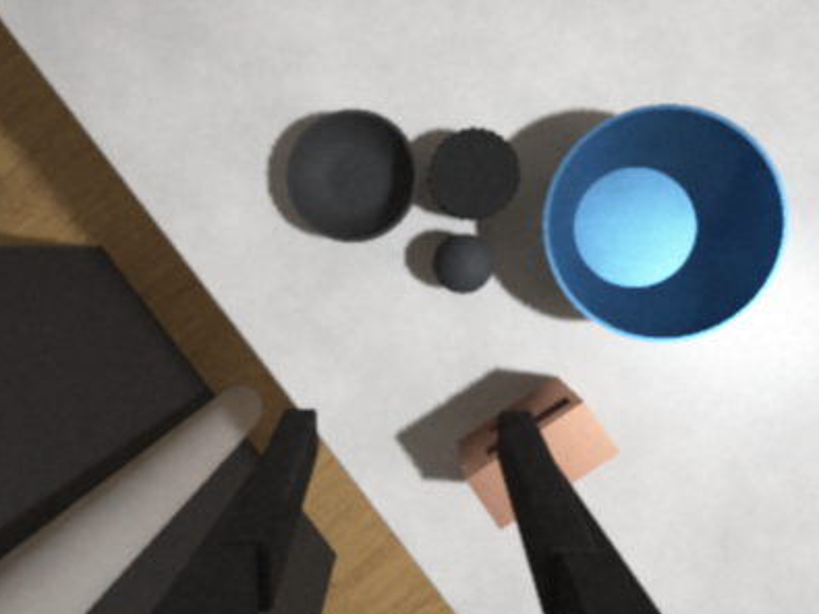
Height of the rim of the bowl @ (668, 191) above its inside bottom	0.043 metres
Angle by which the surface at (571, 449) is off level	0°
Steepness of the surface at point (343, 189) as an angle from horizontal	0°
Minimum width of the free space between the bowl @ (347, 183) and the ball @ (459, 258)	0.028 metres
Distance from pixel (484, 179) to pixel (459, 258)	0.052 metres
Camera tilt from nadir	6°
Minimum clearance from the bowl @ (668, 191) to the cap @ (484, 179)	0.021 metres
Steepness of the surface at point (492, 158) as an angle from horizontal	0°
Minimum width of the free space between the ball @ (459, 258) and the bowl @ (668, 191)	0.034 metres
